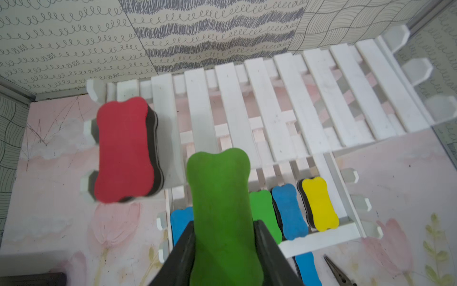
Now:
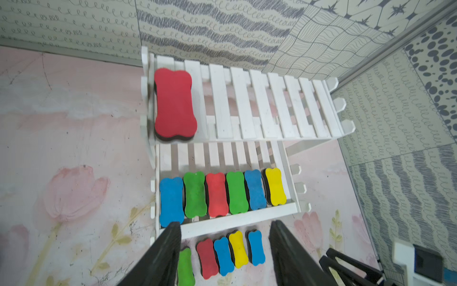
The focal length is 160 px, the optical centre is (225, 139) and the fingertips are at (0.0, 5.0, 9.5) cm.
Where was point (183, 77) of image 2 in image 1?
[135, 106]
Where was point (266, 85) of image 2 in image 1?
[273, 75]
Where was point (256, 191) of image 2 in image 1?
[291, 214]
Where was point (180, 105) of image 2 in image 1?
[129, 151]
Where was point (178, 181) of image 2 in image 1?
[189, 212]
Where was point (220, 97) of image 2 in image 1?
[200, 115]
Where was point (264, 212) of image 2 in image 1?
[308, 241]
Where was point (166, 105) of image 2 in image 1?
[111, 154]
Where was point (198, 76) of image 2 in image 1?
[170, 93]
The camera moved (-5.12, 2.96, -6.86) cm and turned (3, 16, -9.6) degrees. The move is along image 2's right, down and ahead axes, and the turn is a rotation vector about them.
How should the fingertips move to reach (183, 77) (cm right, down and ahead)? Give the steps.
Match in image 1: (135, 106)
Lens distortion: small
With the camera's turn undone = (135, 106) rotated by (-3, -16, 9.6) degrees = (74, 86)
Shift in x = 74 - 183 = -109 px
Pixels from centre = 74 - 225 = -151 px
Depth = (focal length * move right - pixels from centre * move ahead) / shift = (160 * (-5.12) - (-151) * (-6.86)) / (-109) = (-819.2 - 1035.86) / (-109) = -1855.06 / (-109) = 17.0 cm
Right of the camera ~ -4.5 cm
Down from the camera ~ -6.2 cm
Offset = (right, down, depth) - fingertips = (-4.5, -6.2, 17.0) - (0.0, 5.0, 9.5) = (-4.5, -11.2, 7.5) cm
Would closing now pinch that exact spot? no
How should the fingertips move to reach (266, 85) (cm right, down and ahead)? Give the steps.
Match in image 1: (273, 75)
Lens distortion: small
With the camera's turn undone = (273, 75) rotated by (-3, -16, 9.6) degrees = (235, 92)
Shift in x = 235 - 266 = -31 px
Pixels from centre = 235 - 225 = 10 px
Depth = (focal length * move right - pixels from centre * move ahead) / shift = (160 * (-5.12) - 10 * (-6.86)) / (-31) = (-819.2 - (-68.6)) / (-31) = -750.6 / (-31) = 24.2 cm
Right of the camera ~ 6.2 cm
Down from the camera ~ -7.6 cm
Offset = (right, down, depth) - fingertips = (6.2, -7.6, 24.2) - (0.0, 5.0, 9.5) = (6.2, -12.6, 14.7) cm
Would closing now pinch that exact spot? no
